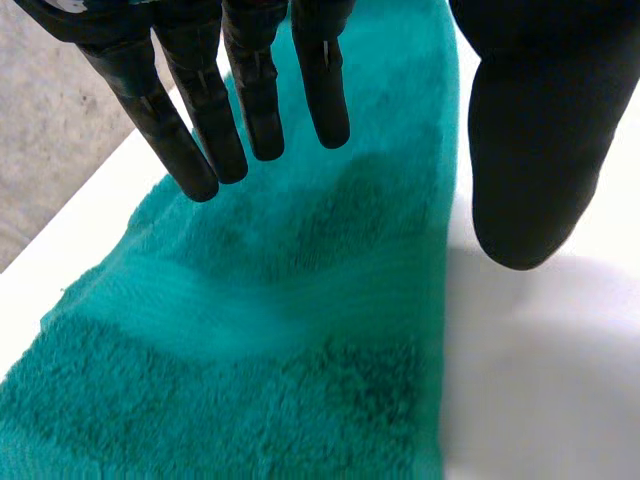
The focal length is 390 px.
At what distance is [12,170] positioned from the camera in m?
0.524

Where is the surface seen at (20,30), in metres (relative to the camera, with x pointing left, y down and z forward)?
(0.402, -0.285, 0.523)

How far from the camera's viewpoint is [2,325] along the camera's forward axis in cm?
38.4

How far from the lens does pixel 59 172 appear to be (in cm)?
56.3

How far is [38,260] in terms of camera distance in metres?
0.460

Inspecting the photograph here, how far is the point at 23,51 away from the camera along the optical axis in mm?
526

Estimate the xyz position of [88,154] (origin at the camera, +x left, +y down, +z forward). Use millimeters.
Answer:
(352, -135, 589)

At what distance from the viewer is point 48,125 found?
0.550 metres

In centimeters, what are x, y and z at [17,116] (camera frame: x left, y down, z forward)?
(40.9, -17.1, 52.5)

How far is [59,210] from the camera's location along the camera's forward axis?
22.30 inches

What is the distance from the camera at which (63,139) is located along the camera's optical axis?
1.854 feet

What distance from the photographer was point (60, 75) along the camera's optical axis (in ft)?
1.829
